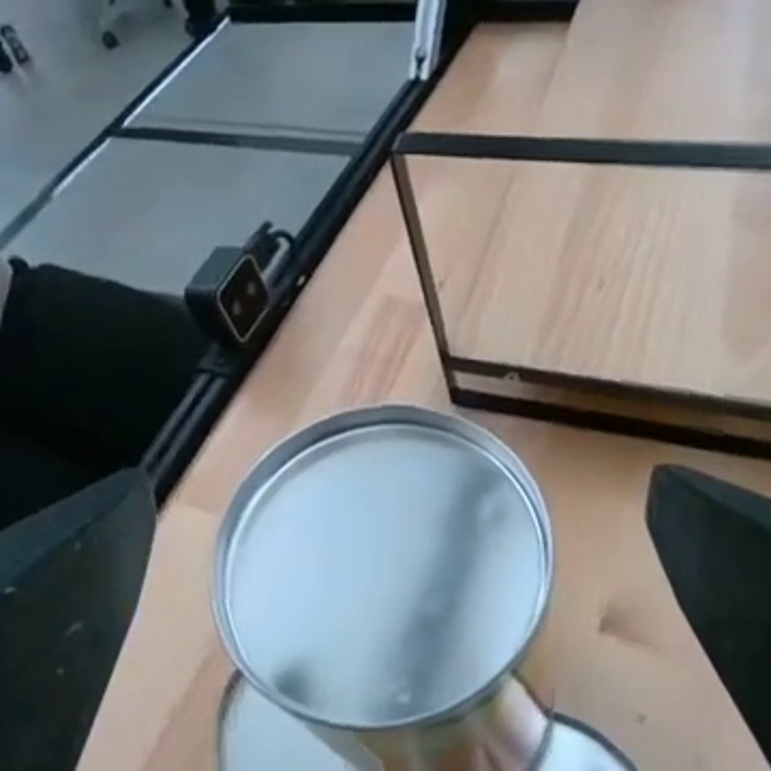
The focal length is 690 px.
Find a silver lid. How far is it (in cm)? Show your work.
Pixel: (382, 579)
Endpoints: (217, 567), (551, 567)
Span in the image = 551 - 217 = 334 px
Actual span ~ 6.8 cm
Distance = focal length * actual span / span in the image = 690 * 6.8 / 334 = 14.0 cm
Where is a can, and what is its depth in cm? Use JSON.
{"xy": [268, 739], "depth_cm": 25.1}
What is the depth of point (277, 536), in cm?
15.1
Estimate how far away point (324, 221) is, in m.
0.520
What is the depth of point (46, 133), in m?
2.651
